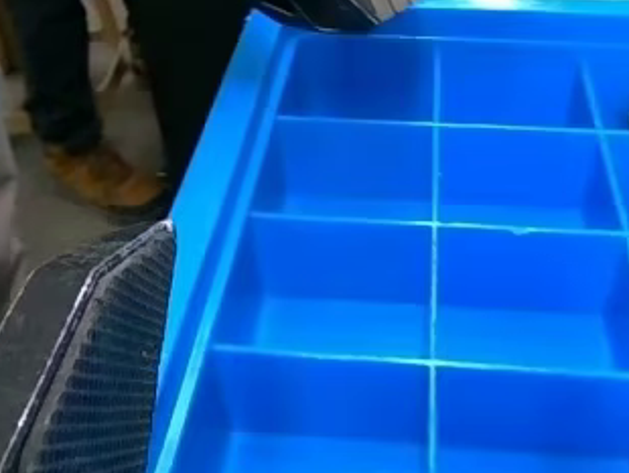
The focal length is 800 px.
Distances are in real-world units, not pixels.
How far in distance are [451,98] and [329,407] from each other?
0.476ft

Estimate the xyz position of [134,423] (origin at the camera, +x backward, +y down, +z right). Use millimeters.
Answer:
(-86, 20, -19)

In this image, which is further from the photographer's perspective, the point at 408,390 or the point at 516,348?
the point at 516,348

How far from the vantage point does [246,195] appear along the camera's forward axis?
0.782 ft

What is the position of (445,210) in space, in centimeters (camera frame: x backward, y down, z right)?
(-27.9, -0.9, 4.5)

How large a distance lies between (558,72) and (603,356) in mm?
116

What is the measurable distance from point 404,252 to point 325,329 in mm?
34

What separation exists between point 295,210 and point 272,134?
30 millimetres

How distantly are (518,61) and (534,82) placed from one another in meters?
0.01

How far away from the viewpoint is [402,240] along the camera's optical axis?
23.6 centimetres

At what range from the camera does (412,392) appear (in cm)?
20.2

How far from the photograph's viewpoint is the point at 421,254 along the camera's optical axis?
0.783 ft

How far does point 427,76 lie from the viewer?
301mm

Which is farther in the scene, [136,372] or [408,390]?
[408,390]

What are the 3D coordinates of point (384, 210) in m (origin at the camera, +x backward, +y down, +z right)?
(-0.280, -0.010, 0.024)

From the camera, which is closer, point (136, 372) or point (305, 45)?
point (136, 372)

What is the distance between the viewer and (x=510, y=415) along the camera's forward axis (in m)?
0.20

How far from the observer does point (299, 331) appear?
248mm

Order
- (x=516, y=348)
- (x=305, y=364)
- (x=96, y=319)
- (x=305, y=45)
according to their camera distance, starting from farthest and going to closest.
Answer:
(x=305, y=45) > (x=516, y=348) > (x=305, y=364) > (x=96, y=319)

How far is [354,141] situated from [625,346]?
0.11 m

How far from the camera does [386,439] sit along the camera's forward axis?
217 millimetres

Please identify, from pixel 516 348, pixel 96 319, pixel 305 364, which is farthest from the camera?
pixel 516 348

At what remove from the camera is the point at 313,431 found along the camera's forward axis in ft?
0.71
